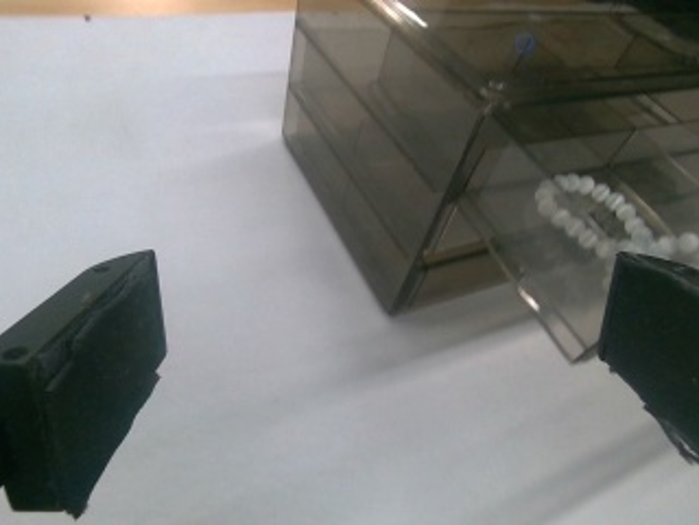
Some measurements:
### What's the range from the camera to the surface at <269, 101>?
30.7 cm

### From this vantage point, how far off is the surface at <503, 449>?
18.0 cm

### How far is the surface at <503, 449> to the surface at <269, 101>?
24.2 cm

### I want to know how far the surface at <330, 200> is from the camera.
23.5 cm

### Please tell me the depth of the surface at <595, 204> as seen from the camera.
16.8 cm

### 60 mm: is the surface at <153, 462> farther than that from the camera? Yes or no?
Yes

